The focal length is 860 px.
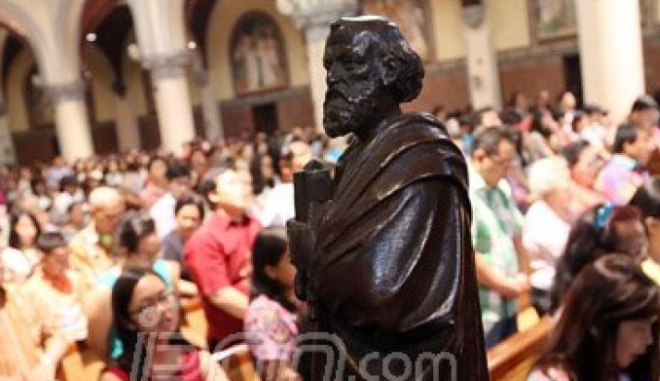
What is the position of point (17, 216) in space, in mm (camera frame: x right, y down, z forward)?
(-2495, 205, 6738)

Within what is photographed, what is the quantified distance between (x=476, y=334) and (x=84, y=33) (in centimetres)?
2453

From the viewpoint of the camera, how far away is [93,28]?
1014 inches

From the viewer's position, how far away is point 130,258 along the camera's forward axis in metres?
4.21

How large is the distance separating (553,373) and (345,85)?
126 centimetres

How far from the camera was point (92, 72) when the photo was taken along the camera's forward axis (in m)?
29.4

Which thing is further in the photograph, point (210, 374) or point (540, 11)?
point (540, 11)

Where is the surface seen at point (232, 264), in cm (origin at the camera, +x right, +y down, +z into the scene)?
(-52, 40, 455)

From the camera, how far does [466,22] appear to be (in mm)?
18946

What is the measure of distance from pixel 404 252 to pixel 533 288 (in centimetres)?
338

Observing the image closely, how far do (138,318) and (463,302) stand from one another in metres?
1.55

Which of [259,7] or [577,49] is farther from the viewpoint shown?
[259,7]

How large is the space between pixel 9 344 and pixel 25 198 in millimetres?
6746

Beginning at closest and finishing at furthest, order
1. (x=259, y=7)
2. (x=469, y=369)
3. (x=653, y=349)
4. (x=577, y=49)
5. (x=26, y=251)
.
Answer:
(x=469, y=369) < (x=653, y=349) < (x=26, y=251) < (x=577, y=49) < (x=259, y=7)

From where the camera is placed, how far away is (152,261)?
4.35 metres

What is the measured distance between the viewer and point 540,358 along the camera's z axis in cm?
238

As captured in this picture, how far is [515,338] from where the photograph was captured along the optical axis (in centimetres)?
347

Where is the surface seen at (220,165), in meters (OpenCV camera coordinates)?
(-0.93, -0.21, 7.29)

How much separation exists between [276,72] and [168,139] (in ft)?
27.2

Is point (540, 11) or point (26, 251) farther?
point (540, 11)

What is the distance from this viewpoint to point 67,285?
5168 mm

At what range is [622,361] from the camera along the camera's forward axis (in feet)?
7.82

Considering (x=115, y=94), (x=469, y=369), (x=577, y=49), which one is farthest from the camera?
(x=115, y=94)
